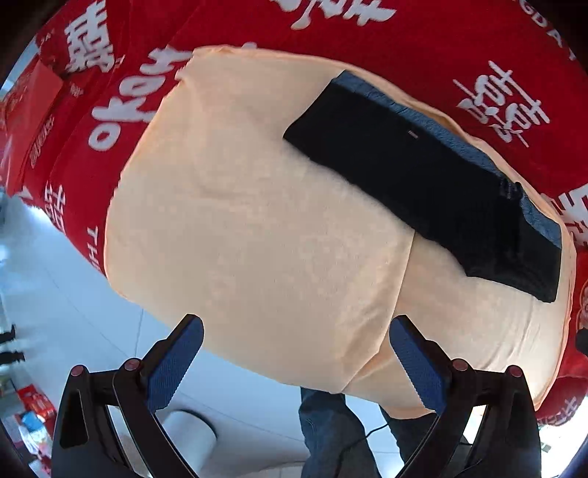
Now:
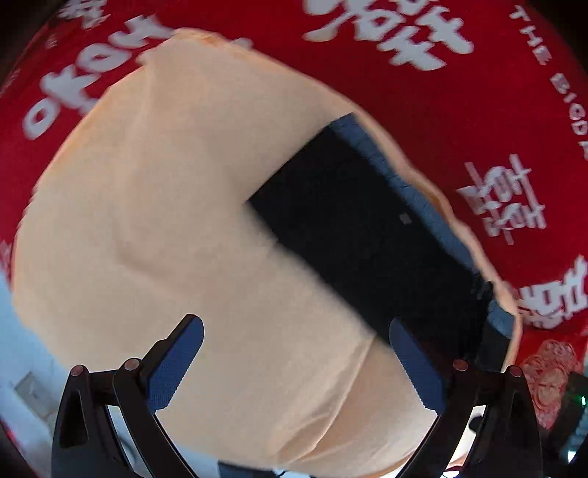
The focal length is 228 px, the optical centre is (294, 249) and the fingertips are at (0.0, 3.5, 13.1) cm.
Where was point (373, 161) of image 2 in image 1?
[372, 97]
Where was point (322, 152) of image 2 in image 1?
[330, 99]
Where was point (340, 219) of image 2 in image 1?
[356, 139]
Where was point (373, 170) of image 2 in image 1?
[374, 103]
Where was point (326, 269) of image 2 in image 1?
[354, 176]
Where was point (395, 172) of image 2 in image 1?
[392, 101]
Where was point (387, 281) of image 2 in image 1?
[410, 181]
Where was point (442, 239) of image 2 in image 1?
[455, 148]
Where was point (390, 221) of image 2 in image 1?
[403, 138]
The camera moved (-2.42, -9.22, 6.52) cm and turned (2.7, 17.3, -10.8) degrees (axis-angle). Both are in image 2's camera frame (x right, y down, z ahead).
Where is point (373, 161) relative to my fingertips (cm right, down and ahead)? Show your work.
Same point in image 1: (372, 97)
Lens distortion: too large to triangulate
Depth by eye ≈ 24.3 cm
Right of the camera ≈ 9.4 cm
Down from the camera ≈ -10.4 cm
From the fingertips = (right, down, depth) − fingertips = (9.4, -10.4, 24.3) − (0.0, 3.5, 13.1) = (9.4, -13.9, 11.2) cm
If I closed now, would that point be between the fingertips? no
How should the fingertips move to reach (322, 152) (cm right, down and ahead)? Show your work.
Same point in image 1: (330, 99)
Lens distortion: too large to triangulate
Depth by eye ≈ 22.3 cm
Right of the camera ≈ 2.9 cm
Down from the camera ≈ -10.3 cm
From the fingertips = (right, down, depth) − fingertips = (2.9, -10.3, 22.3) − (0.0, 3.5, 13.1) = (2.9, -13.8, 9.2) cm
If I closed now, would that point be between the fingertips? no
